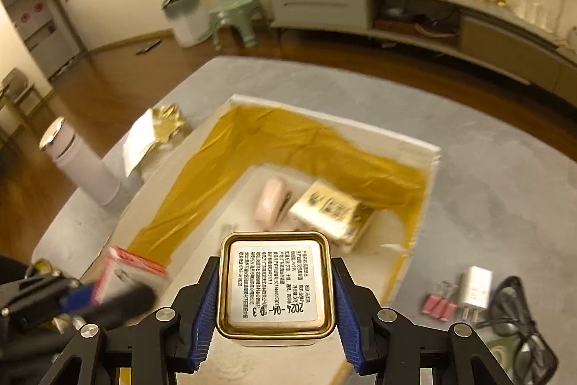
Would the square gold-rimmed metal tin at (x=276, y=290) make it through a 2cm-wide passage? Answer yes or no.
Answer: no
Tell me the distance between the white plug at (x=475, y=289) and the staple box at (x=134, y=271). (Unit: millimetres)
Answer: about 294mm
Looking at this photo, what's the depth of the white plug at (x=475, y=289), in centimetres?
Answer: about 19.7cm
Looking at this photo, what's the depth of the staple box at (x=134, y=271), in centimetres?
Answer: about 12.8cm
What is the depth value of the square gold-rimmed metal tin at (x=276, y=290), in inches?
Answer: about 3.9in
